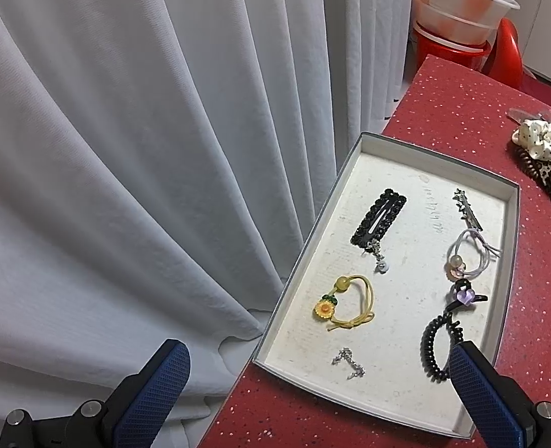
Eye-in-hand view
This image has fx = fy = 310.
| camera range to the shallow grey tray located at column 514, row 231 | 27.1 centimetres |
| depth reading for the black clip located at column 379, row 218 | 33.2 centimetres |
| the spot at pixel column 254, row 201 camera range | 55.0 centimetres |
| est. distance the black clip located at column 379, row 218 to the spot at pixel column 282, row 152 | 26.4 centimetres |
| sensor-to-spot at pixel column 282, row 152 distance | 54.3 centimetres |
| point-to-point distance the shallow grey tray located at column 514, row 231–the spot at pixel column 254, row 201 | 40.9 centimetres |
| the spot at pixel column 317, row 74-the spot at pixel column 254, row 87 closer to camera | The spot at pixel column 254, row 87 |
| the spot at pixel column 381, row 174 camera distance | 36.9 centimetres |
